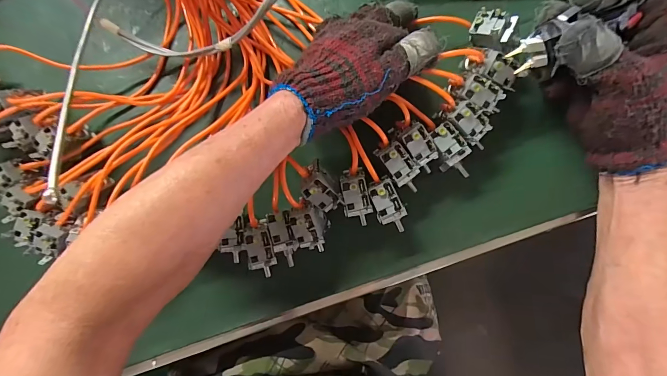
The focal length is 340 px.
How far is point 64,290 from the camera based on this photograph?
19.4 centimetres

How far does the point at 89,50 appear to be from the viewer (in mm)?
431

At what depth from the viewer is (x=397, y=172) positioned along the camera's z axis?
319 millimetres

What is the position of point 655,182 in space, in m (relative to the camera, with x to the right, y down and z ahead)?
(0.258, -0.004, 0.274)

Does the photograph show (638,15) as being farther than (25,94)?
No

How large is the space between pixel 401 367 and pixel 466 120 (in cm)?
29.2

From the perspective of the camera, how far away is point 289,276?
0.386 metres

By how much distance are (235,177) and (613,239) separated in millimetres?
320

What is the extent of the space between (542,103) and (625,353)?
0.227m

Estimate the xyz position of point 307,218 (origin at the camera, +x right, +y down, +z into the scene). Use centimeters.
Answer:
(-2.4, 2.8, 31.5)

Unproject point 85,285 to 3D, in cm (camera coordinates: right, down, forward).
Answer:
(-14.4, 5.7, 19.9)

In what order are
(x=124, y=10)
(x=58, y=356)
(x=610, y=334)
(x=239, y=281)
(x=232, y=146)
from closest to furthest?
(x=58, y=356) < (x=232, y=146) < (x=610, y=334) < (x=239, y=281) < (x=124, y=10)

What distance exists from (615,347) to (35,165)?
58.6cm

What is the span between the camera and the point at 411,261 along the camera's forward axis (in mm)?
358

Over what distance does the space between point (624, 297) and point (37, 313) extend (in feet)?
1.351

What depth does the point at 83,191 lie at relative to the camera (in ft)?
1.085

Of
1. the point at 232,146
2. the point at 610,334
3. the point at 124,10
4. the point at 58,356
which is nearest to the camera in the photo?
the point at 58,356

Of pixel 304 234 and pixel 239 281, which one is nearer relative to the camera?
pixel 304 234

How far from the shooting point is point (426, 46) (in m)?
0.295

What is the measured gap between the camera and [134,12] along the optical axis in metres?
0.421

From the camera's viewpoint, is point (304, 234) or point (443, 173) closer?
point (304, 234)

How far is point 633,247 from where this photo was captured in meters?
0.280

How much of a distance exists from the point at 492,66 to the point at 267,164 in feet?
0.715
